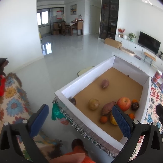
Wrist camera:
Relative to the camera, the white-walled box at 86,77 sits at a depth of 346 mm.
Out of the spot at pixel 39,74 and the red apple at 123,103, closest to the camera is the red apple at 123,103.
The camera is separated from the brownish round fruit at 93,104 by 298 mm.
Between the spot at pixel 48,26 and the spot at pixel 110,146, the object deeper in the scene is the spot at pixel 48,26.
Between the spot at pixel 75,32 and the spot at pixel 86,107, the nearer to the camera turns out to be the spot at pixel 86,107.
In the depth comparison of the spot at pixel 22,56 and the spot at pixel 72,50, the closer one is the spot at pixel 22,56.
